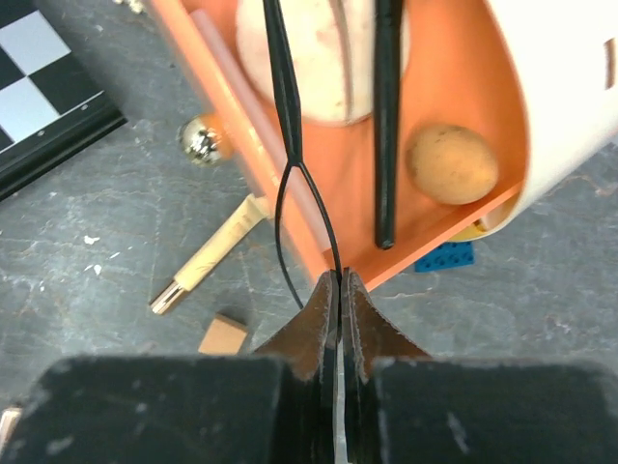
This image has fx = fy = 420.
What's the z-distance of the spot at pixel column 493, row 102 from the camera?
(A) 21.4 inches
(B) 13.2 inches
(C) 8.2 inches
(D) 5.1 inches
C

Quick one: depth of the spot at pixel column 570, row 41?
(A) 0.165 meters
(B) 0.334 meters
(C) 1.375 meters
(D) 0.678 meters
A

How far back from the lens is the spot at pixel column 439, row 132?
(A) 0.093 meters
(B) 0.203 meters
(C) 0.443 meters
B

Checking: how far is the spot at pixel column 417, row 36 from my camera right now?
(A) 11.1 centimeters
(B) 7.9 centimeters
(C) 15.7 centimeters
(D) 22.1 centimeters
D

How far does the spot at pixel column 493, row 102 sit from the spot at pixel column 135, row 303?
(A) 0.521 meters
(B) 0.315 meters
B

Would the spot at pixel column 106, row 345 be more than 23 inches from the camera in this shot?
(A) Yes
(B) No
B

